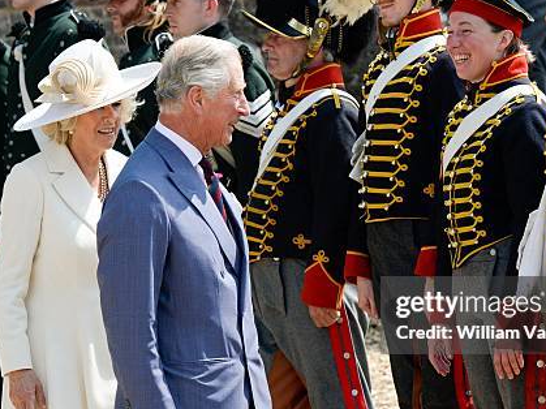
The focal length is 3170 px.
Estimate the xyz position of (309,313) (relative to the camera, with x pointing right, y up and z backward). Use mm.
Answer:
(136, -405, -11794)

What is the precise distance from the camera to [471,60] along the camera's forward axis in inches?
417

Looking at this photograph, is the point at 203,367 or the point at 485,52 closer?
the point at 203,367

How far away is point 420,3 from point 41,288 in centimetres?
229

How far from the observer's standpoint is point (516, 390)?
1015 centimetres

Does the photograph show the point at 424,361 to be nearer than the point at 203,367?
No

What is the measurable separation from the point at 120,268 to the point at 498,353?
2.24 metres

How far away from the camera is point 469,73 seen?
10.6m

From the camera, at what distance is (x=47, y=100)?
1002 centimetres

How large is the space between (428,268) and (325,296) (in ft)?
2.45

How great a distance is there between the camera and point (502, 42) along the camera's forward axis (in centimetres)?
1061

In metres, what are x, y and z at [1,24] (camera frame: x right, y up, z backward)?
(-2.03, 1.35, -23.80)

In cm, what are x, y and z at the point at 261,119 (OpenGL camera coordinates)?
(-5, 35, -1304)

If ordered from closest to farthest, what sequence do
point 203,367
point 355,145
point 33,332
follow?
point 203,367
point 33,332
point 355,145

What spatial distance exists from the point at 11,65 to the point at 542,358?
4.24 metres

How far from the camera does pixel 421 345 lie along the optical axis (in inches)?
446

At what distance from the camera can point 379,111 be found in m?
11.3

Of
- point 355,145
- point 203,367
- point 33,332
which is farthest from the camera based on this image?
point 355,145

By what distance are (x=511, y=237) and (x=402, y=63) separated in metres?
1.25

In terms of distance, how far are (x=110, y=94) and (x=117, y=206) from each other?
1669 mm

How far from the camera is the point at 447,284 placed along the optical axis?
425 inches

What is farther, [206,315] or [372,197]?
[372,197]

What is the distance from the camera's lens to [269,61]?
41.1 feet
